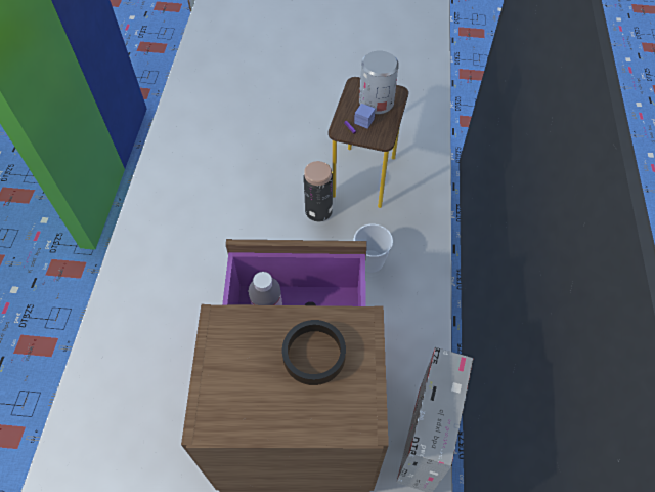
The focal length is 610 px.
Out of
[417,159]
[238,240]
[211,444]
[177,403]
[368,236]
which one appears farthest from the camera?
[417,159]

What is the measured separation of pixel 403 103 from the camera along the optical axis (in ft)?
4.257

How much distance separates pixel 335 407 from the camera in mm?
854

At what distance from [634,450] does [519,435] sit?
0.556 m

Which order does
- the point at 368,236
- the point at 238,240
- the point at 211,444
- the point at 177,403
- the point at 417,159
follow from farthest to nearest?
the point at 417,159 > the point at 368,236 > the point at 177,403 > the point at 238,240 > the point at 211,444

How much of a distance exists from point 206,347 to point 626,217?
64.4cm

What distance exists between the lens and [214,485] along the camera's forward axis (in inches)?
41.33

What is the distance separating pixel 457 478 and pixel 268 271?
46.75 inches

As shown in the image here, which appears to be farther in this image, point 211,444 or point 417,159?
point 417,159

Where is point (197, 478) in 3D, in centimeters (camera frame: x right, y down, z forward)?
(-23.2, 41.3, 110.0)

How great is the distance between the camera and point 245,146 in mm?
1518

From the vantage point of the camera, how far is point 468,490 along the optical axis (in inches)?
71.35

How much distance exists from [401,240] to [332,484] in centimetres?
56.1

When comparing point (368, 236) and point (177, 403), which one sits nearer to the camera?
point (177, 403)

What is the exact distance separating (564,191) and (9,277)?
6.502ft

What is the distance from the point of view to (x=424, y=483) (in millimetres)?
1035

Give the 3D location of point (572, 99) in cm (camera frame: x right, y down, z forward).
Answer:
(47.6, -28.3, 116.7)

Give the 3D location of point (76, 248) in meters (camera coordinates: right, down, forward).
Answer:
(-0.949, 0.010, 2.353)

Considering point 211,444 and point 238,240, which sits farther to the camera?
point 238,240

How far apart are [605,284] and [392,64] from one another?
0.583 meters

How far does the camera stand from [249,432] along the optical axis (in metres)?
0.837

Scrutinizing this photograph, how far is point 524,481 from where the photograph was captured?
1.261 meters

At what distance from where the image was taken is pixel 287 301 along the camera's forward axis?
43.44 inches
